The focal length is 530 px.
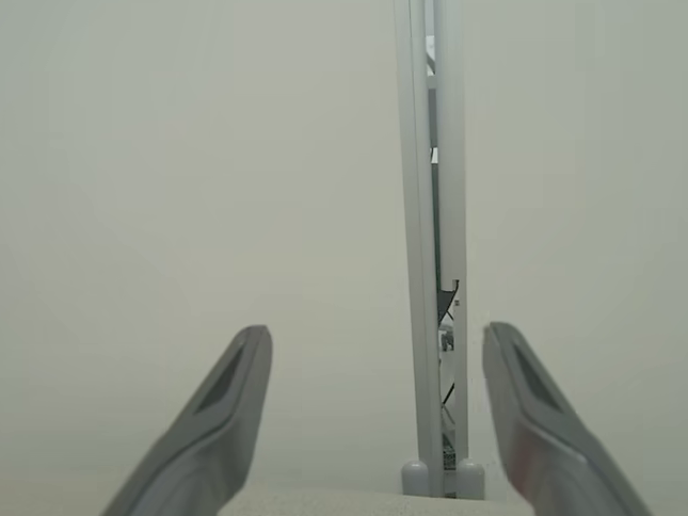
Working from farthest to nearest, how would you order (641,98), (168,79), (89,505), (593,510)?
(168,79)
(641,98)
(89,505)
(593,510)

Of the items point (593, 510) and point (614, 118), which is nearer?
point (593, 510)

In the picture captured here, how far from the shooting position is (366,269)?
0.698 m

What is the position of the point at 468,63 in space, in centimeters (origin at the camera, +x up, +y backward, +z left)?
(23.3, -62.2, -15.0)

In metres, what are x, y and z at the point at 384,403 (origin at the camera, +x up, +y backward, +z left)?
(-0.201, -0.730, -0.057)

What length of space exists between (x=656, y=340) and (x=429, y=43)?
0.458 m

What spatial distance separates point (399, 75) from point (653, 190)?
32.9 centimetres

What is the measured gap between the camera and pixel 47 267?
79.6 centimetres

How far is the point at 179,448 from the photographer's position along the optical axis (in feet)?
0.259

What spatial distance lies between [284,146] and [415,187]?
17.8 centimetres

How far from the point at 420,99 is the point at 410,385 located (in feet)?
1.234

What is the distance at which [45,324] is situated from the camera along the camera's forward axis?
0.817m

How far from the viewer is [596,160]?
1.980ft

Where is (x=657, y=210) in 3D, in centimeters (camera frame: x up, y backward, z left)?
(5.5, -59.5, -36.6)

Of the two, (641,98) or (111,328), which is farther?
(111,328)

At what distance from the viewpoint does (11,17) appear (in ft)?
2.380

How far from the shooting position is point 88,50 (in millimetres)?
714

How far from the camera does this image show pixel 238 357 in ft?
0.320

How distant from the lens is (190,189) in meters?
0.725

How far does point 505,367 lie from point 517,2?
0.616m

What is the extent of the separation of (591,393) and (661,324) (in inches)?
4.84

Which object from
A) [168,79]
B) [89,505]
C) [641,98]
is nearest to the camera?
[89,505]

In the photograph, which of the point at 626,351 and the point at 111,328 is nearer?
the point at 626,351
